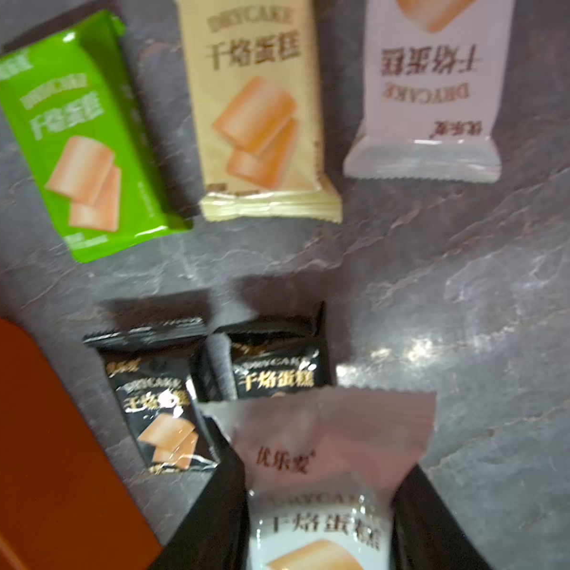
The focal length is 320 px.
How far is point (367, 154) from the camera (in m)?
0.112
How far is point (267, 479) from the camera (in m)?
0.083
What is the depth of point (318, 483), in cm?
8.1
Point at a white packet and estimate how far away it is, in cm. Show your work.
Location: (435, 44)
Endpoints: (364, 83), (501, 94)
Size in pixels = √((501 − 364)² + (94 − 83)²) = 137 px
Real size ≈ 4.3 cm
Distance from the camera = focal length × real size / size in pixels = 320 × 4.3 / 137 = 10.0 cm
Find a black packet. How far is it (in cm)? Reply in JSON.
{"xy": [154, 359], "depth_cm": 14.1}
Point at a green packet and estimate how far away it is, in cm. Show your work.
Location: (59, 81)
Endpoints: (26, 158), (142, 120)
Size in pixels = √((142 − 26)² + (158 − 120)²) = 122 px
Real size ≈ 4.5 cm
Distance from the camera = focal length × real size / size in pixels = 320 × 4.5 / 122 = 11.8 cm
